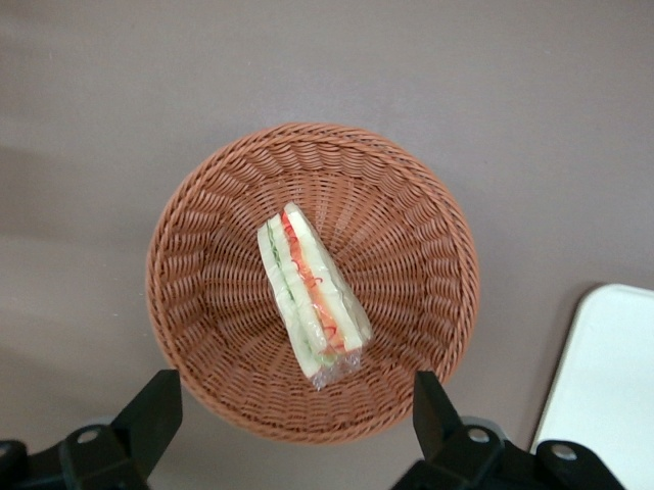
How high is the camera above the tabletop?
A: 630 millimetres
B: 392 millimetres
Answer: B
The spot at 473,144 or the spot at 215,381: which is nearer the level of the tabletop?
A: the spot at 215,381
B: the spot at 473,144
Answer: B
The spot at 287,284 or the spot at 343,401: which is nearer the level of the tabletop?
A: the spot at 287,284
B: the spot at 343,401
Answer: B
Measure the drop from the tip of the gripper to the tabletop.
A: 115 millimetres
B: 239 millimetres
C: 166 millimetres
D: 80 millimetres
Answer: B
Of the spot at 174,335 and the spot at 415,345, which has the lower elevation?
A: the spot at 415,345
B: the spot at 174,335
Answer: A
